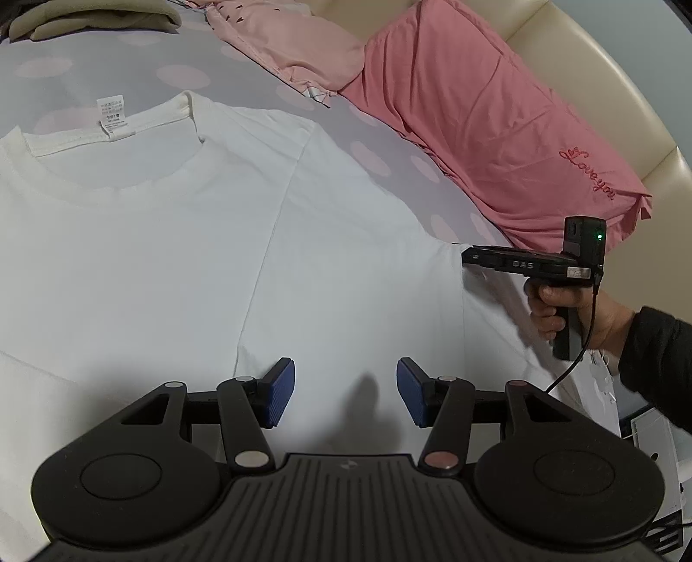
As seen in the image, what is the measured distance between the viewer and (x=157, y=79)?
0.747 ft

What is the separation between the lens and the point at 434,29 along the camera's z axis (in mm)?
419

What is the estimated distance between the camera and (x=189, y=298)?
144 millimetres

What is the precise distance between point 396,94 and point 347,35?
169 millimetres

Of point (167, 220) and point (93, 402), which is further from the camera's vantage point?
point (167, 220)

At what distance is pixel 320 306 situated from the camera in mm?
194

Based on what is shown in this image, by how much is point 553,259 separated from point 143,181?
0.35m

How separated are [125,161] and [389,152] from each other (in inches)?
15.10

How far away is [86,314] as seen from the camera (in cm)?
10.5

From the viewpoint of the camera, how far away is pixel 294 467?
0.06 metres

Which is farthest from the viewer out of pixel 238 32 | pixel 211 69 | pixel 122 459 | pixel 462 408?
pixel 238 32

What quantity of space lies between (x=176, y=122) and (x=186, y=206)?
10.2cm

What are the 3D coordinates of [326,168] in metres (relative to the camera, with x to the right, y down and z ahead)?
(-0.019, -0.122, 0.304)

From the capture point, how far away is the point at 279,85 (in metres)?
0.38

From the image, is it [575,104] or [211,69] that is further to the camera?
[575,104]

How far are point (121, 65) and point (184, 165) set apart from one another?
0.622ft

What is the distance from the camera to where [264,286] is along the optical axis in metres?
0.18

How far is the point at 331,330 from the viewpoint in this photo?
7.40 inches

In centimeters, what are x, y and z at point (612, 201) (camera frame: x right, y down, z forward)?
(48.5, -16.2, 41.6)

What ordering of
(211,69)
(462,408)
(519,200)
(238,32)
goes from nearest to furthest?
(462,408)
(211,69)
(238,32)
(519,200)

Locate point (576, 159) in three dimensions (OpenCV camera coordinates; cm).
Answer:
(40.5, -23.0, 42.0)

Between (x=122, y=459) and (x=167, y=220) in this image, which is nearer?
(x=122, y=459)

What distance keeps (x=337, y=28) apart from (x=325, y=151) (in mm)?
406
